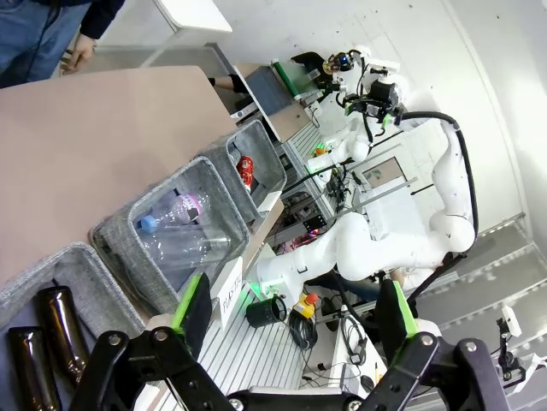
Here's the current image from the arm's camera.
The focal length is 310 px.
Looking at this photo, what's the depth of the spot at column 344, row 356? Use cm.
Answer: 109.8 cm
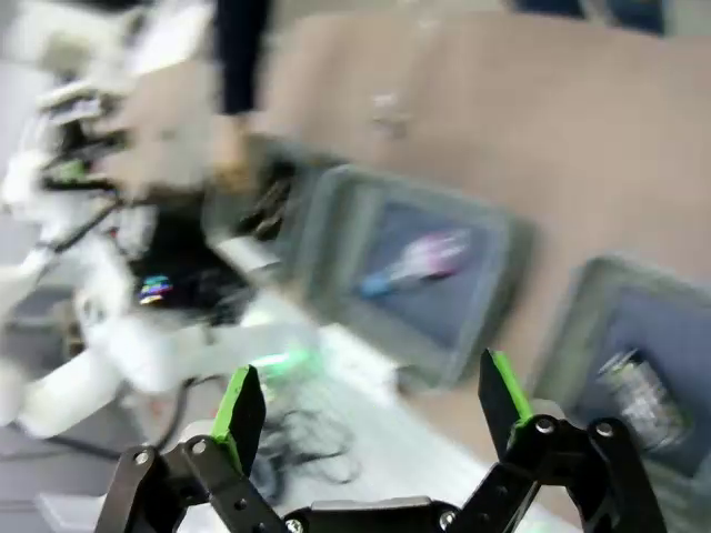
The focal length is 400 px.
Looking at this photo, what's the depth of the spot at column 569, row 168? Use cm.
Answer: 44.1 cm
